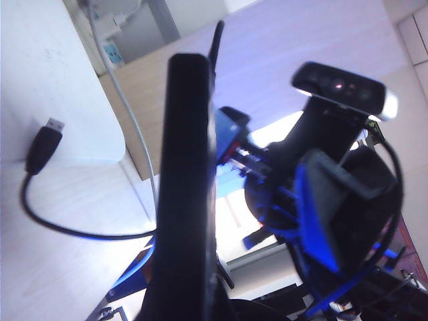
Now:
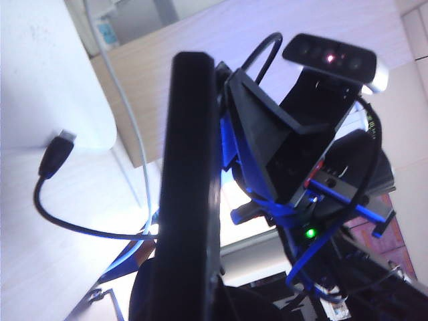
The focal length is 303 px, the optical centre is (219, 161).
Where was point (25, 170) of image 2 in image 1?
[41, 183]
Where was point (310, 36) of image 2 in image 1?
moved
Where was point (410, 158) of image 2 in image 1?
[416, 164]
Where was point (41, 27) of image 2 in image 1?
[53, 48]
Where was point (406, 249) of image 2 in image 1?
[418, 256]
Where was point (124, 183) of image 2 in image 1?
[133, 195]
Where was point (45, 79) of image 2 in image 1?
[59, 96]
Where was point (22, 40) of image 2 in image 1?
[37, 61]
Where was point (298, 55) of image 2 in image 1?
moved
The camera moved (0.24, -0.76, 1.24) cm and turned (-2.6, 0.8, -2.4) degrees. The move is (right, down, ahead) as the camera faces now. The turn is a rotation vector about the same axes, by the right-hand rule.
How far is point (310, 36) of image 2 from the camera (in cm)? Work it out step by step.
Same point in image 1: it moved, so can't triangulate
Depth by eye ≈ 24.0 cm
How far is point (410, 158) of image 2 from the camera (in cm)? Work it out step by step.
Same point in image 1: (416, 164)
Lens distortion: small
Without the rotation = (416, 164) rotated by (2.6, -0.8, 2.4) degrees = (410, 158)
Parallax in x = 410 - 410 = 0 px, too small to triangulate
Depth by eye ≈ 370.1 cm
